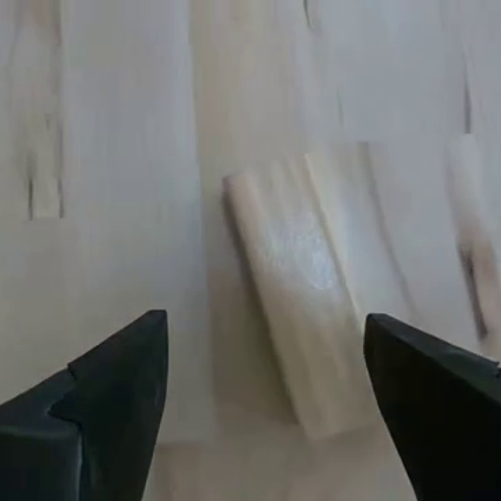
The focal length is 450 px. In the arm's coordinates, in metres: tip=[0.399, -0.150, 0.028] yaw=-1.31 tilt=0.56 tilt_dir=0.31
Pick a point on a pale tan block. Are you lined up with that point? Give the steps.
Pale tan block: pixel (312, 291)
Spot straight below the gripper: (264, 333)
Gap right in the image ≈ 0.015 m
Gap up in the image ≈ 0.013 m
Image right, in the arm's axes = (cos(yaw), sin(yaw)) = (cos(-1.31), sin(-1.31)) = (0.258, -0.966)
Image up, in the arm's axes = (-sin(yaw), cos(yaw)) = (0.966, 0.258)
Move = gap right * image right + gap up * image up = 0.015 * (0.258, -0.966) + 0.013 * (0.966, 0.258) = (0.016, -0.011) m
New position = tip + move = (0.399, -0.150) + (0.016, -0.011) = (0.415, -0.161) m
Distance to move = sqrt(0.016^2 + (-0.011)^2) = 0.019 m
Lined up (within 0.02 m)? 0.019 < 0.02, so yes
